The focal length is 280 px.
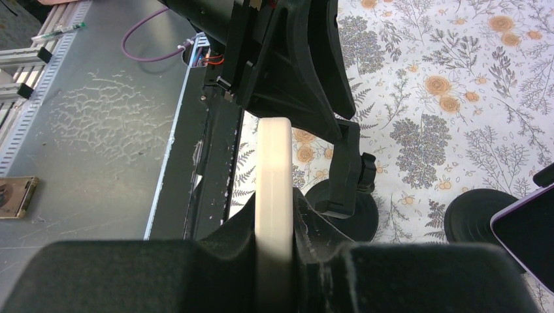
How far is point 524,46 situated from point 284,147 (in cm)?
60.0

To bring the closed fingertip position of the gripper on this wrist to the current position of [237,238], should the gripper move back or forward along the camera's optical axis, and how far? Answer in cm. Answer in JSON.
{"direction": "back", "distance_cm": 6.8}

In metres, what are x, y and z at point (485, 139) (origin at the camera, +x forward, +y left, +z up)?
(0.425, -0.313, 0.030)

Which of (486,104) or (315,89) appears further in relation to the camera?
(486,104)

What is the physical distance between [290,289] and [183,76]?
0.575 m

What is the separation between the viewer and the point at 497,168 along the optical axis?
406 mm

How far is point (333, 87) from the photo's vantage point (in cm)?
22.7

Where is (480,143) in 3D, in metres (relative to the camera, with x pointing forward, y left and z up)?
(0.425, -0.305, 0.024)

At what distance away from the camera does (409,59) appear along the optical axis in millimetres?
508

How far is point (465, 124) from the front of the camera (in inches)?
17.34

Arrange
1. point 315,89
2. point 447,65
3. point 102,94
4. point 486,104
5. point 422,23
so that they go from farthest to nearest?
point 102,94 → point 422,23 → point 447,65 → point 486,104 → point 315,89

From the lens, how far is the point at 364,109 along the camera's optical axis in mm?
482

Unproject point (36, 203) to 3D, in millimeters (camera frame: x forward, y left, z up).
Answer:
(512, 447, -80)

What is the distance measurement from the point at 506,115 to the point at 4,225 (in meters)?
0.872

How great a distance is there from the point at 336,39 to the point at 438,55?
0.395 m

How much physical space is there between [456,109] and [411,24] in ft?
0.662

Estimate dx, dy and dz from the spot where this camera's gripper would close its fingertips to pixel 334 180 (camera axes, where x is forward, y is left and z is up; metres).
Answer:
(0.078, -0.045, 0.002)

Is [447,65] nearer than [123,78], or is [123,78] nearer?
[447,65]

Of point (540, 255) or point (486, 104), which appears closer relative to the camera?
point (540, 255)

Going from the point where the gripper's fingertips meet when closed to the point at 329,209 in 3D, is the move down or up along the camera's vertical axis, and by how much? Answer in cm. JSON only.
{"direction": "down", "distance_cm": 2.0}

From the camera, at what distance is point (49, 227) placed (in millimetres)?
486

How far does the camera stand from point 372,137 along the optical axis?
0.458 meters

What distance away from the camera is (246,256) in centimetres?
6.2

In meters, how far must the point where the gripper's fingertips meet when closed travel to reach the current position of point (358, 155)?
0.097

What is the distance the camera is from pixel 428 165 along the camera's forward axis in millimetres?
424

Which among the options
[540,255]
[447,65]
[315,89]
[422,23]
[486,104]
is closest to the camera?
[315,89]

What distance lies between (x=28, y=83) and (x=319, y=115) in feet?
2.549
